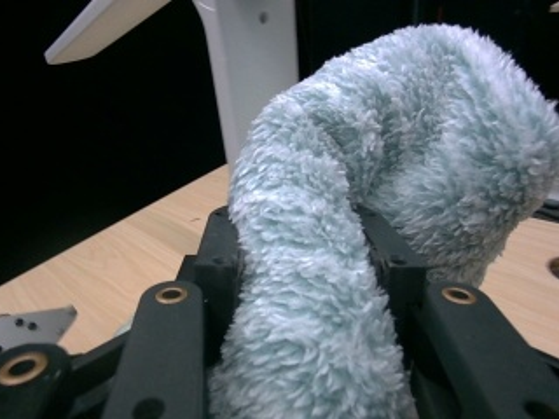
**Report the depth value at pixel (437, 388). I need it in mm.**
65

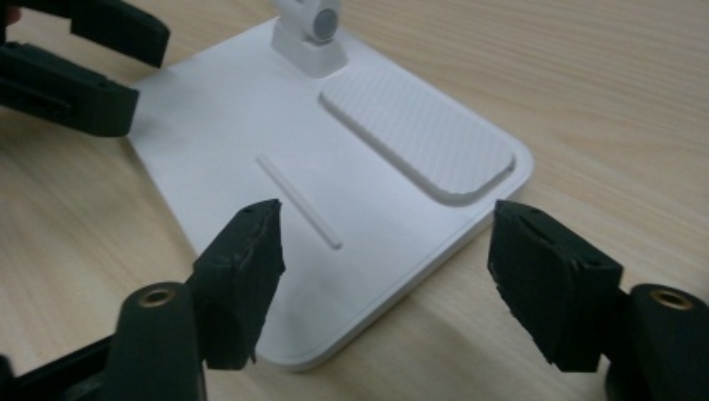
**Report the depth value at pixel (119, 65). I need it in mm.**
218

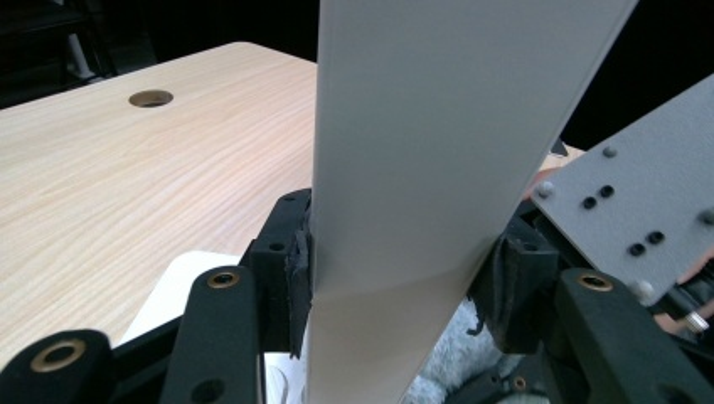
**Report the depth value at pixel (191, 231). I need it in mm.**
285

